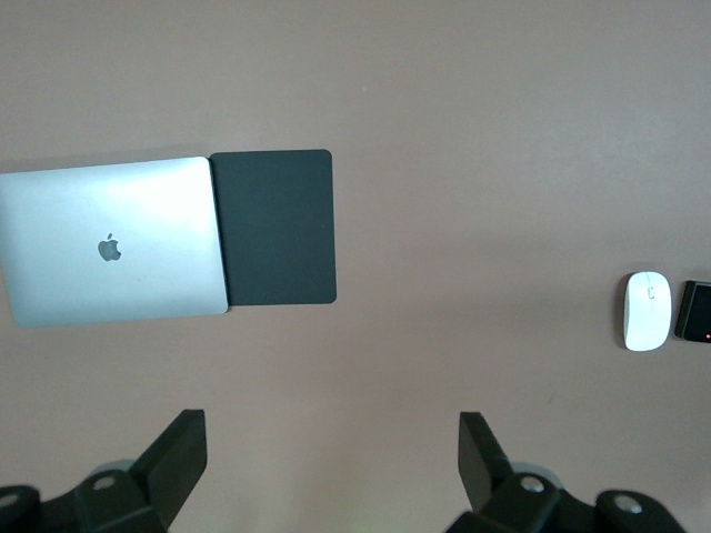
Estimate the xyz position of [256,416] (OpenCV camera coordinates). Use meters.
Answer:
(-0.149, 0.211, 0.623)

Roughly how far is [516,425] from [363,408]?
224 mm

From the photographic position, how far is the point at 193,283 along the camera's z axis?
1.915 feet

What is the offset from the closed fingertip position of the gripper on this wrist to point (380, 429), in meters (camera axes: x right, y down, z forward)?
(0.042, 0.168, 0.462)

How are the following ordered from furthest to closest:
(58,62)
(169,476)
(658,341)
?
(658,341) > (58,62) > (169,476)

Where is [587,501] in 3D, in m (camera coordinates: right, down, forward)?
(0.329, 0.332, 0.616)

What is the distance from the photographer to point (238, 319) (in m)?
0.600

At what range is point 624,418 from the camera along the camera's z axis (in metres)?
0.624

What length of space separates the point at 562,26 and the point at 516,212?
240 mm

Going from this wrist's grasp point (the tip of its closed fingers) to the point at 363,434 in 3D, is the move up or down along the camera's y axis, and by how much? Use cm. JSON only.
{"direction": "down", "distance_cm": 17.6}

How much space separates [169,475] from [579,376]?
2.047 ft

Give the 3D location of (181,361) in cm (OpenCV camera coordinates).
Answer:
(-25.2, 12.8, 61.0)

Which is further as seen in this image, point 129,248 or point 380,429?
point 380,429

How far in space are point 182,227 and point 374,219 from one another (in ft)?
0.839

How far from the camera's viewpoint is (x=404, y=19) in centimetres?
53.9

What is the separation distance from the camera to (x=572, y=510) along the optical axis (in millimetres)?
102

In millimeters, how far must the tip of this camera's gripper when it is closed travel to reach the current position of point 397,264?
435

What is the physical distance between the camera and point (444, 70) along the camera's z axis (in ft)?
1.801

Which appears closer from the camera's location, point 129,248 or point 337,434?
point 129,248

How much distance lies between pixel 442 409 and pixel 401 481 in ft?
0.422

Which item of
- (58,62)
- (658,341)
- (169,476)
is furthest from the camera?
(658,341)

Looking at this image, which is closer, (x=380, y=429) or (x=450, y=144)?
(x=450, y=144)

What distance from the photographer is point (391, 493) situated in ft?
2.106

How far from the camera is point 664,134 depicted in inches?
22.13

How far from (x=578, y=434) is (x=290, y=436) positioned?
0.422m

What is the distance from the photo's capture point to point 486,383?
0.616m

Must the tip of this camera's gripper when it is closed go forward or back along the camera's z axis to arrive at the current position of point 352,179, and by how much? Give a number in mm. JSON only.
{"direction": "forward", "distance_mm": 406}
